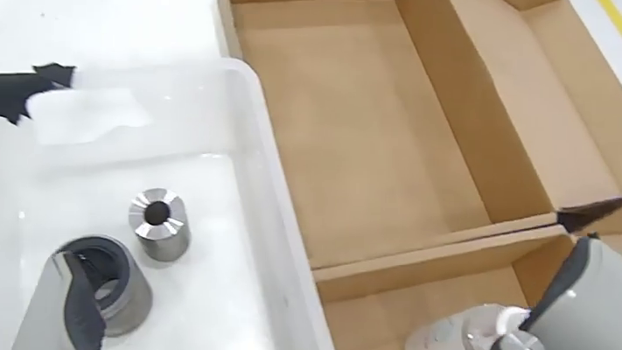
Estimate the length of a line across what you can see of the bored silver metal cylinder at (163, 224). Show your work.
Actual size ≈ 3.4 cm
Endpoints: (134, 231), (186, 220)
Size in the image = √((186 − 134)² + (231 − 220)²) = 53 px
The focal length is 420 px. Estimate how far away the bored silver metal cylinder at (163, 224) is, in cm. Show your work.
Depth = focal length × actual size ÷ size in the image = 420 × 3.4 ÷ 53 = 26.9 cm
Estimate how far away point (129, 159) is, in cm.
34.4
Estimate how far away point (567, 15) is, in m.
0.513
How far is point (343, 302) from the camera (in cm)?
33.1
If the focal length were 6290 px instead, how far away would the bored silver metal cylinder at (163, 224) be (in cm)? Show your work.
Depth = focal length × actual size ÷ size in the image = 6290 × 3.4 ÷ 53 = 403.5 cm
